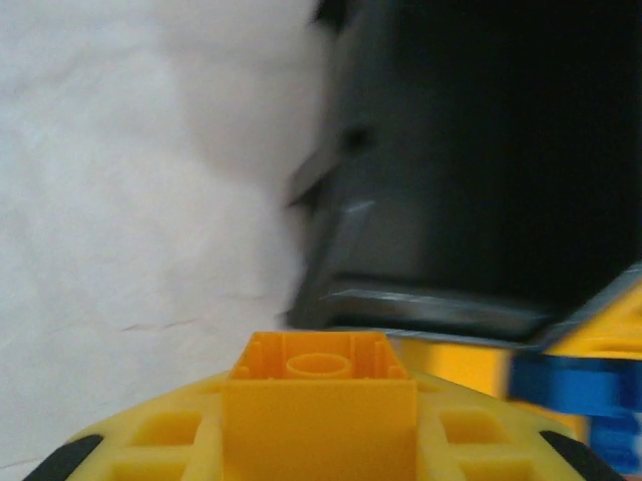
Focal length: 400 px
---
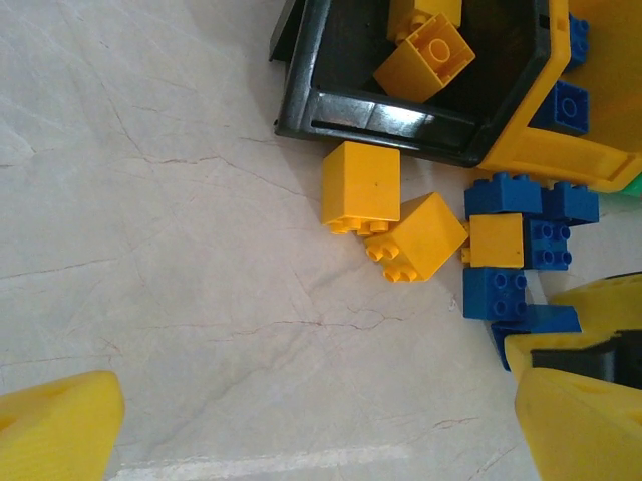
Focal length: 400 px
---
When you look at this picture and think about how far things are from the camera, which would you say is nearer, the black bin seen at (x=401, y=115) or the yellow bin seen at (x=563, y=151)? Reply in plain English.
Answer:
Going with the black bin.
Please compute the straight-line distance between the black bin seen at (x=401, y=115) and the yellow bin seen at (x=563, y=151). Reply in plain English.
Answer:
They're about 110 mm apart.
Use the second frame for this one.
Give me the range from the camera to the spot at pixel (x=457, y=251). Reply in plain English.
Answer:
About 250 mm.
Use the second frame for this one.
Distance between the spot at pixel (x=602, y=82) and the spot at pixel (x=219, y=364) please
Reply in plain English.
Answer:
313 mm or so.
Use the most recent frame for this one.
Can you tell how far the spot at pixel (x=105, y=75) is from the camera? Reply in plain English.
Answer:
Roughly 190 mm.
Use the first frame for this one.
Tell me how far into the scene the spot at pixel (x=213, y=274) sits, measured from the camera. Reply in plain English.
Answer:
Close to 167 mm.
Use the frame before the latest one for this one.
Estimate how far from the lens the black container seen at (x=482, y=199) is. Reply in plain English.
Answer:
Estimated at 200 mm.
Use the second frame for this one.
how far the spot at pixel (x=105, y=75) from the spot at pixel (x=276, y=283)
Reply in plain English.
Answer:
It comes to 132 mm.
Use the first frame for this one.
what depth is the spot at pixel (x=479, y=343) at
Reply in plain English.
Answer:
161 mm from the camera.
